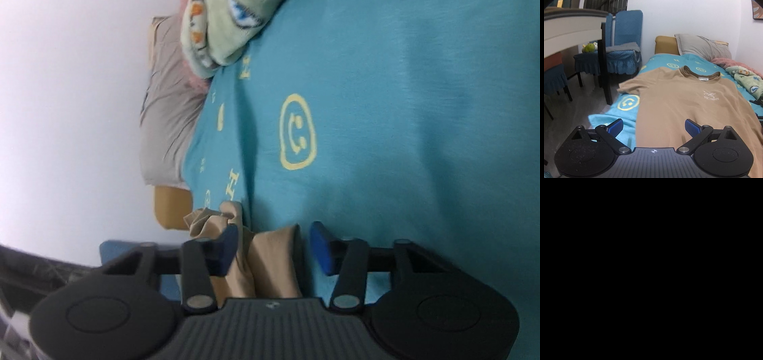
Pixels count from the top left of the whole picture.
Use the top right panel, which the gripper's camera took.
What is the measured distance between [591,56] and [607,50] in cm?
18.0

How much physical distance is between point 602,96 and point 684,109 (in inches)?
36.13

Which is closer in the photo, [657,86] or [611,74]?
[657,86]

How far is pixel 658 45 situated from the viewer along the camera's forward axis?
3.307ft

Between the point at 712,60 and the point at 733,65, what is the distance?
0.900 feet

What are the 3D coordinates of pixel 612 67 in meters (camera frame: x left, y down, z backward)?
(0.417, -0.277, -0.925)

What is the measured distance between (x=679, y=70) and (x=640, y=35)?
91.2cm

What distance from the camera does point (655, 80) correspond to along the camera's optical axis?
1.324ft

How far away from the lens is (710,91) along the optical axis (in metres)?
0.357

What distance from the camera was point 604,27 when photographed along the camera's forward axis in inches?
19.79

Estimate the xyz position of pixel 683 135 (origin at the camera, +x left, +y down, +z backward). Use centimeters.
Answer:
(-6.0, 8.1, -19.1)

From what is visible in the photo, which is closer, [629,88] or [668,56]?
[629,88]

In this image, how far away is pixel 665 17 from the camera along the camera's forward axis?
929 mm

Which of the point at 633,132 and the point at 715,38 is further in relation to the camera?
the point at 715,38

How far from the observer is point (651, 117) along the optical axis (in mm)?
236

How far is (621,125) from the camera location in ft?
0.395

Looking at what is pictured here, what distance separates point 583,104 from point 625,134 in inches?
35.02

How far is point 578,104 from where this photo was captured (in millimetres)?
811

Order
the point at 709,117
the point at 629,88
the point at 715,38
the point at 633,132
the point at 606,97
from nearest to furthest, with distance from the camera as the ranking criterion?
1. the point at 633,132
2. the point at 709,117
3. the point at 629,88
4. the point at 606,97
5. the point at 715,38

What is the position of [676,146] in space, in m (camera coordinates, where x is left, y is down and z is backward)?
(-0.041, 0.095, -0.172)

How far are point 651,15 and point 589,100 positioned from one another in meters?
1.181

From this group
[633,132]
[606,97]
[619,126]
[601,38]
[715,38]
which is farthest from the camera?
[715,38]

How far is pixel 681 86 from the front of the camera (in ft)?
1.204
